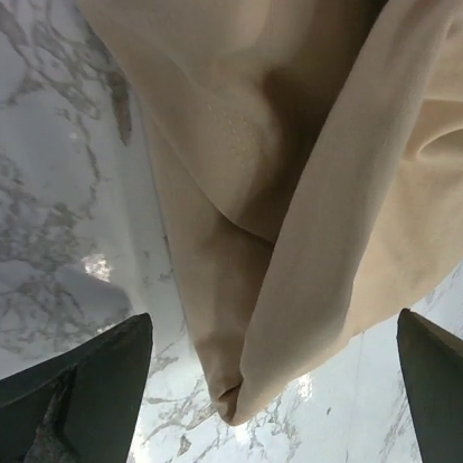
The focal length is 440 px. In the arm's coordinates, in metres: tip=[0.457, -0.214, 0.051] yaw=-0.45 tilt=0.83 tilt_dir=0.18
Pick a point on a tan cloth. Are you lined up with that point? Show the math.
Tan cloth: pixel (337, 150)
Where the gripper would land if lowered vertically: (273, 323)
Gap right in the image ~ 0.010 m
Gap up in the image ~ 0.058 m
Image right, in the arm's axes = (cos(yaw), sin(yaw)) = (cos(-0.45), sin(-0.45)) = (0.900, -0.435)
Image up, in the arm's axes = (-sin(yaw), cos(yaw)) = (0.435, 0.900)
Move = gap right * image right + gap up * image up = 0.010 * (0.900, -0.435) + 0.058 * (0.435, 0.900) = (0.034, 0.048) m
Target = tip + move = (0.457, -0.214) + (0.034, 0.048) = (0.491, -0.166) m
Length of the move = sqrt(0.034**2 + 0.048**2) = 0.059 m
Lined up (within 0.02 m)? 0.059 >= 0.02, so no
